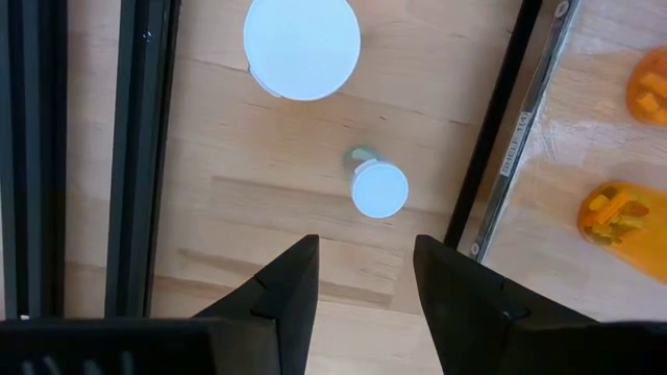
Which image half, right or left, should the arm drop a lid in so it shares a side with the orange bottle located at <623, 208>?
Answer: Right.
Zoomed in at the bottom of this image and scrolling up, which of the white cap located at <302, 35> or the orange bottle located at <623, 208> comes into view first?
Answer: The orange bottle.
Putting the white cap located at <302, 35> into the spot the orange bottle located at <623, 208> currently occupies means moving it which way in the image, right or left?
Answer: Right.
